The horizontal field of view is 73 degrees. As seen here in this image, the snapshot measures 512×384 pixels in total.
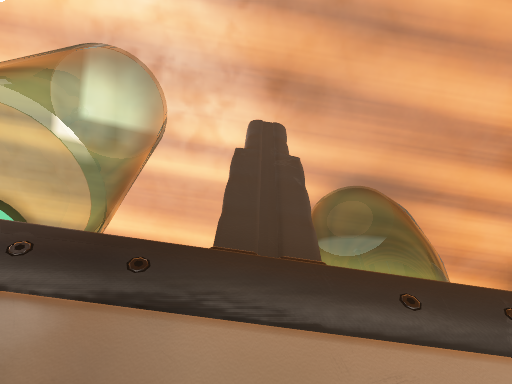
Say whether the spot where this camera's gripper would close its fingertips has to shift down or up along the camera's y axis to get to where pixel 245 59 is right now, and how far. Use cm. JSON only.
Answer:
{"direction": "up", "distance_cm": 6.3}

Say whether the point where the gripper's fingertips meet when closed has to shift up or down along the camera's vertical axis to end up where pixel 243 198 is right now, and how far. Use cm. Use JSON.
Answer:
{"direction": "down", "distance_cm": 3.3}

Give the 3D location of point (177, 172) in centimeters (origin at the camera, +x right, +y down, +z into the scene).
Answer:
(-6.6, -1.6, 29.1)

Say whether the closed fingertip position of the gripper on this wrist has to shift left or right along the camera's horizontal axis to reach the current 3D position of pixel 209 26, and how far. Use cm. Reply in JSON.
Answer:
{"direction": "left", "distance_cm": 3.6}

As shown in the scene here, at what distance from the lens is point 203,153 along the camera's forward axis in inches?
11.11

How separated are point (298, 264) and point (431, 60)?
0.226 m

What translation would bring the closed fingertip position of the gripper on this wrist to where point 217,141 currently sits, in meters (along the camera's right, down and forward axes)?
(-0.036, -0.010, 0.071)

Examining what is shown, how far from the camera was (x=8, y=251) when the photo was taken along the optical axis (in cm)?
7.0

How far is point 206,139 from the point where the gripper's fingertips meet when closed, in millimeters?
84

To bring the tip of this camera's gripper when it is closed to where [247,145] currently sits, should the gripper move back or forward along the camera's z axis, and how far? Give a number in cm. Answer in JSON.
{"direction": "back", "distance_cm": 4.0}

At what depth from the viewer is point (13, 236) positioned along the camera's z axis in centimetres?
7.4

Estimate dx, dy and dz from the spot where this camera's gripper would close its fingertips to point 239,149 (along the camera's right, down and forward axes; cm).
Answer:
(-1.3, 1.1, -4.8)

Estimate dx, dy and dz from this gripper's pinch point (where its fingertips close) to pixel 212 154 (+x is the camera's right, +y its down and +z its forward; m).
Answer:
(-0.040, 0.000, 0.076)

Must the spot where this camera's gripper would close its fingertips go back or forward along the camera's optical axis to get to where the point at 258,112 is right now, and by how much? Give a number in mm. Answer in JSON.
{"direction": "forward", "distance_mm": 58}

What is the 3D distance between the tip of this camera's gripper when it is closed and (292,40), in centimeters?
8.3

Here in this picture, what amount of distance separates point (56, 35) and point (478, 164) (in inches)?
13.06

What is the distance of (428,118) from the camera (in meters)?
0.263

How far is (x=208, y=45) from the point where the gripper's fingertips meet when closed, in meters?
0.088

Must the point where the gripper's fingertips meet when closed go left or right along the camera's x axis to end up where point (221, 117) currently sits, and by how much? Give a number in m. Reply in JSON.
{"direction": "left", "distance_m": 0.031}

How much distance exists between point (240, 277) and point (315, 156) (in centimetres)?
21.9
